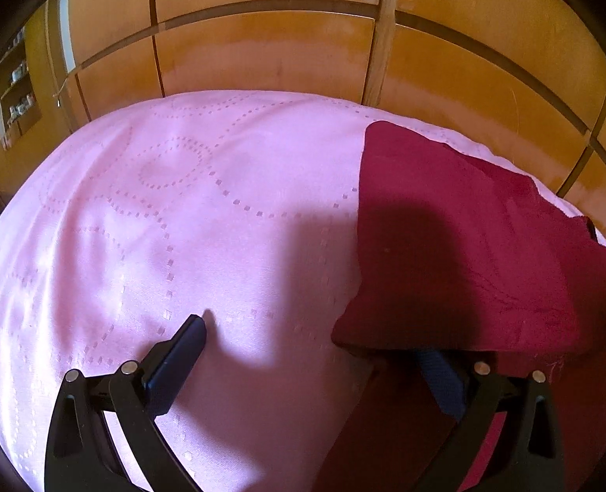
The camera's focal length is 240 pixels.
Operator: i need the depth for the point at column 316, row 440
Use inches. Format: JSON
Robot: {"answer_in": 3.4}
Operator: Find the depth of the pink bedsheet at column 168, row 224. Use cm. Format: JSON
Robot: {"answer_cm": 15.1}
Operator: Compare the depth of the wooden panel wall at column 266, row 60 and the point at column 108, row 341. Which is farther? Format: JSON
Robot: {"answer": "wooden panel wall at column 266, row 60"}
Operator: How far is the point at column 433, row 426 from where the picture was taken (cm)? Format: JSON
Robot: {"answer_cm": 7.6}
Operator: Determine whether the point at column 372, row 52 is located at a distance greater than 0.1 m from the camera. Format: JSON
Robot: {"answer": true}
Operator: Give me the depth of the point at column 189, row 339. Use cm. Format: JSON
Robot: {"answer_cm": 9.1}
